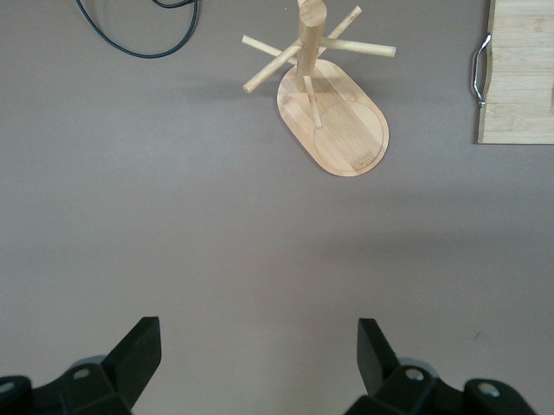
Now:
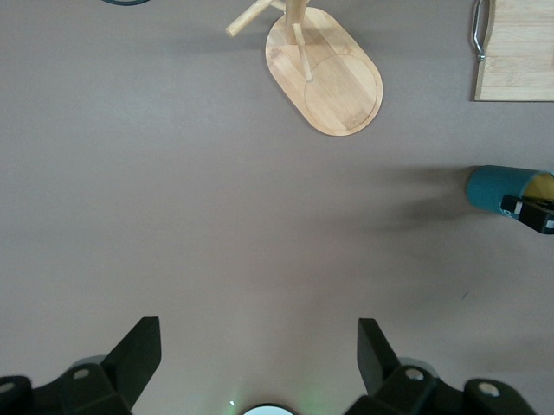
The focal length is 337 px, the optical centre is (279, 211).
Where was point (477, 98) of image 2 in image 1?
[480, 141]
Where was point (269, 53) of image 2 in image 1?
[281, 100]
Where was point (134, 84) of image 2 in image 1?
[154, 127]
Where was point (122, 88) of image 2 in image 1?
[142, 131]
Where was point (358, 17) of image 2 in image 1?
[364, 67]
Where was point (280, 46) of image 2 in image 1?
[291, 93]
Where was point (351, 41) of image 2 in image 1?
[358, 90]
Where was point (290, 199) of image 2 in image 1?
[299, 236]
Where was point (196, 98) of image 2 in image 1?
[211, 141]
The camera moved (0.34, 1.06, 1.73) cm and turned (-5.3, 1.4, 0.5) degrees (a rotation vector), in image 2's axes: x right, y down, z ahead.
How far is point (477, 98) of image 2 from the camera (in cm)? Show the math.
Match in image 1: (480, 141)
Lens distortion: small
Without the rotation = (480, 141) rotated by (5.3, -1.4, -0.5) degrees = (473, 107)
Disparity in y = 107 - 98 = 9 px, too small to triangulate
Estimated depth ≈ 54.5 cm
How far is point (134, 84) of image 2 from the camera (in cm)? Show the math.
Match in image 1: (154, 127)
Lens distortion: small
Without the rotation = (154, 127) rotated by (5.3, -1.4, -0.5) degrees = (140, 93)
Disparity in y = 93 - 84 = 9 px, too small to triangulate
Estimated depth ≈ 55.4 cm
